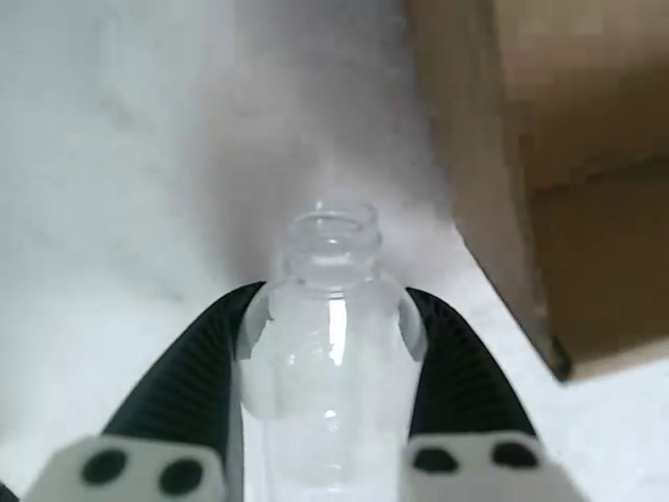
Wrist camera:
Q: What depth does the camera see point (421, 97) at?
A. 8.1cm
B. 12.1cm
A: B.
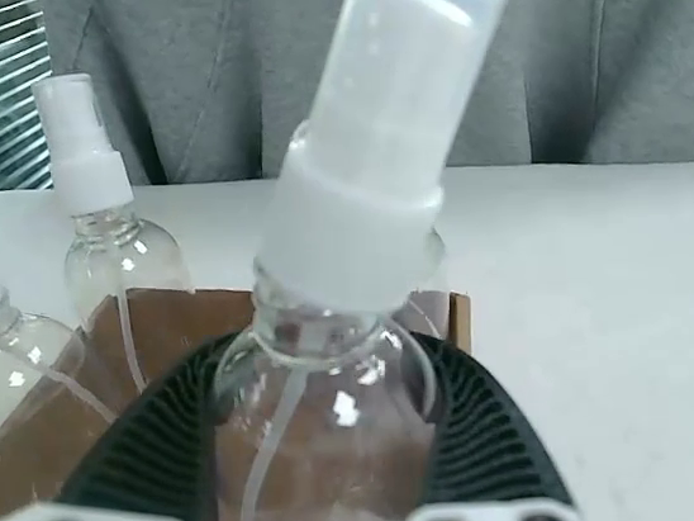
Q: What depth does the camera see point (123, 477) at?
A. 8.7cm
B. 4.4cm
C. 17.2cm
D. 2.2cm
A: A.
